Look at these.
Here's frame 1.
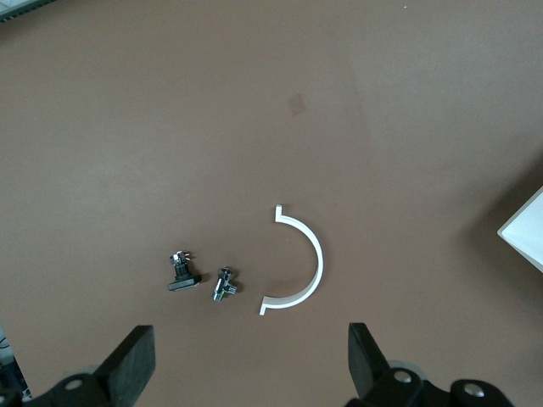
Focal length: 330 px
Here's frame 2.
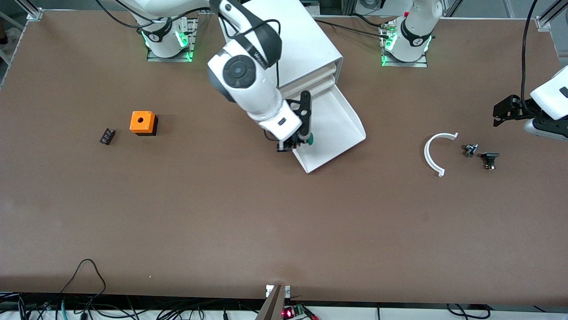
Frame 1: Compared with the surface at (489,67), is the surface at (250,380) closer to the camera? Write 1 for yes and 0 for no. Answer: 0
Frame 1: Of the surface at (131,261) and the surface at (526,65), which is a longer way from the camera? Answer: The surface at (131,261)
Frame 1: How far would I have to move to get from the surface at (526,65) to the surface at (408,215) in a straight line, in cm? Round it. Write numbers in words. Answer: Twenty-eight centimetres
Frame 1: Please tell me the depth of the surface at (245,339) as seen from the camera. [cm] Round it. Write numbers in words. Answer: Sixty centimetres
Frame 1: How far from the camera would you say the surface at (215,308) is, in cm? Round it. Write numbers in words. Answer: Sixty centimetres
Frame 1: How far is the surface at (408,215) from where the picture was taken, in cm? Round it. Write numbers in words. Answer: Fifty-four centimetres
